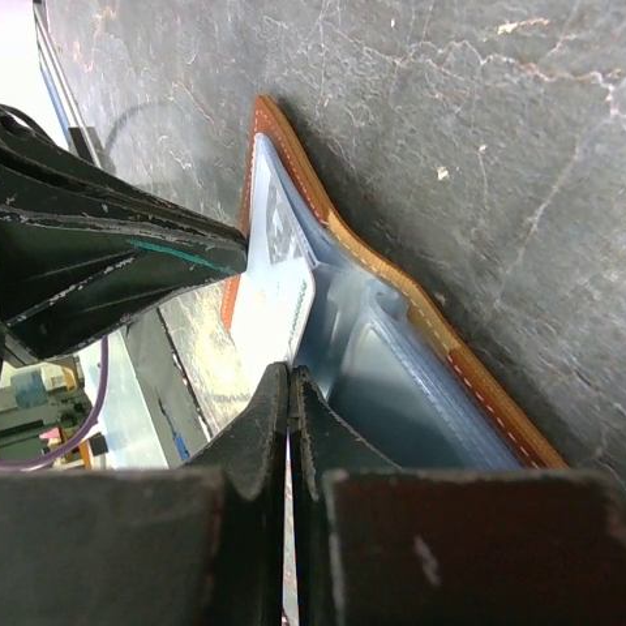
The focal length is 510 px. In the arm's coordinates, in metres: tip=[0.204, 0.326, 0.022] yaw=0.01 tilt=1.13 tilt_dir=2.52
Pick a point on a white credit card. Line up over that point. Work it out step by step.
White credit card: pixel (275, 292)
Spot straight below the gripper: (330, 364)
Gap right in the picture ≈ -0.016 m
Gap up in the picture ≈ 0.020 m
Picture right, in the arm's axes = (cos(yaw), sin(yaw)) = (cos(0.01), sin(0.01)) = (1.000, 0.010)
Picture up, in the arm's axes = (-sin(yaw), cos(yaw)) = (-0.010, 1.000)
Move = gap right × picture right + gap up × picture up = -0.016 × (1.000, 0.010) + 0.020 × (-0.010, 1.000) = (-0.016, 0.020) m
Target = tip + move = (0.204, 0.326) + (-0.016, 0.020) = (0.188, 0.346) m
Length of the move = √((-0.016)² + 0.020²) = 0.026 m
Lined up before the move (within 0.02 m)? 0.026 ≥ 0.02, so no
